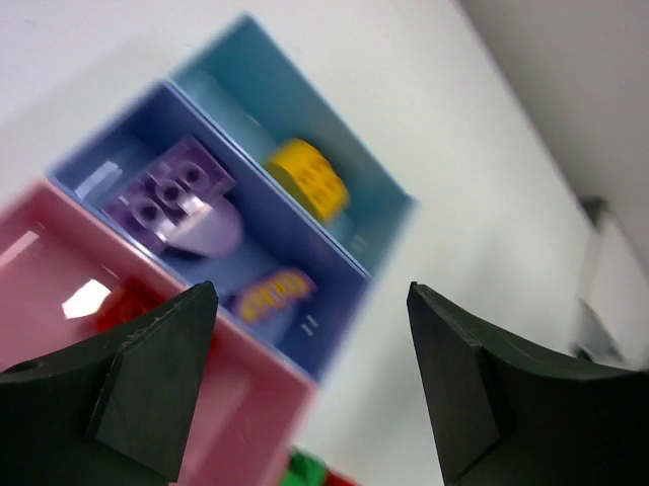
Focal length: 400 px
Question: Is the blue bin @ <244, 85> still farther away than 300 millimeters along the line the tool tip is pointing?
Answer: No.

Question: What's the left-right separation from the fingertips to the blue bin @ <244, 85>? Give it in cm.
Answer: 5.0 to the left

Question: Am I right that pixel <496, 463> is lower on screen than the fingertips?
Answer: Yes.

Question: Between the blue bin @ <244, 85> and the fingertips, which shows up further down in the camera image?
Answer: The fingertips.

